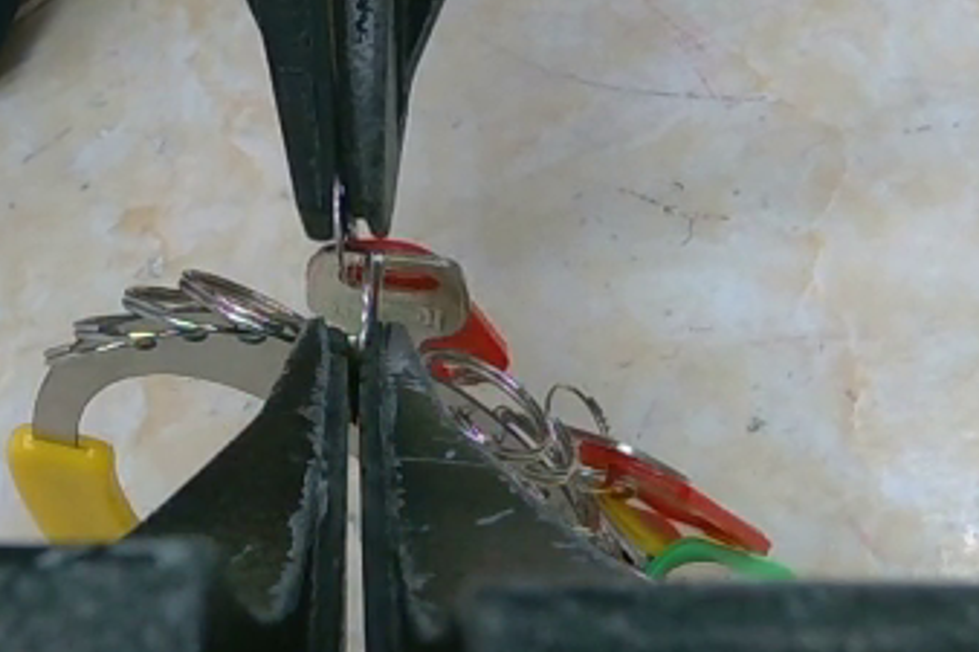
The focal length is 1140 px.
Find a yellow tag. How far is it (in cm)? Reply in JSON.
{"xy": [70, 496], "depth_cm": 18.0}
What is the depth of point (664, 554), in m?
0.186
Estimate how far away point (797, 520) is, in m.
0.242
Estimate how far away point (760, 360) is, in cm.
26.7
